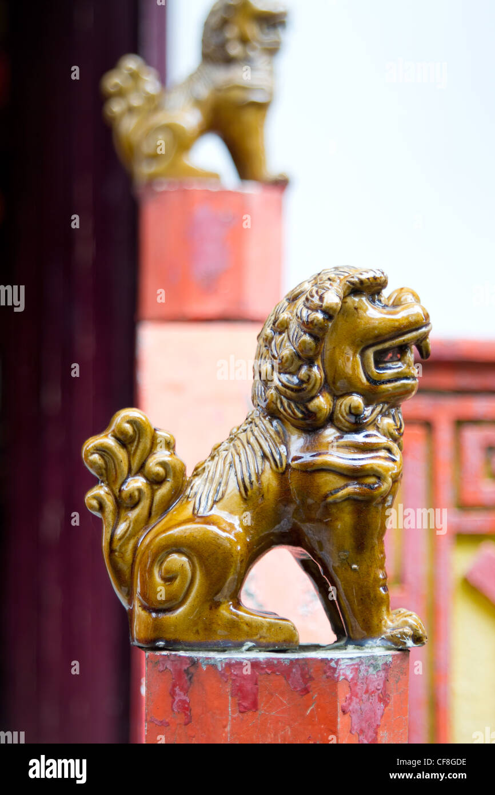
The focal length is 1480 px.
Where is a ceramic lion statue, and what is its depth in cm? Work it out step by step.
Pixel: (273, 478)
Edge pixels: (146, 646), (413, 293)
Apparent size = sqrt((413 - 146)^2 + (646 - 293)^2) = 443 px
Physical size ≈ 35.4 cm
Depth = focal length * physical size / apparent size = 1480 * 35.4 / 443 = 118.3 cm
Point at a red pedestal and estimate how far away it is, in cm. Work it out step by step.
Pixel: (276, 696)
Edge pixels: (148, 699), (405, 696)
Apparent size = sqrt((405 - 148)^2 + (699 - 696)^2) = 257 px
Physical size ≈ 20.3 cm
Depth = focal length * physical size / apparent size = 1480 * 20.3 / 257 = 116.9 cm
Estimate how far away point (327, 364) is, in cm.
117.9
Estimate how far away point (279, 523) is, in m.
1.202
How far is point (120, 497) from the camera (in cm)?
120.6
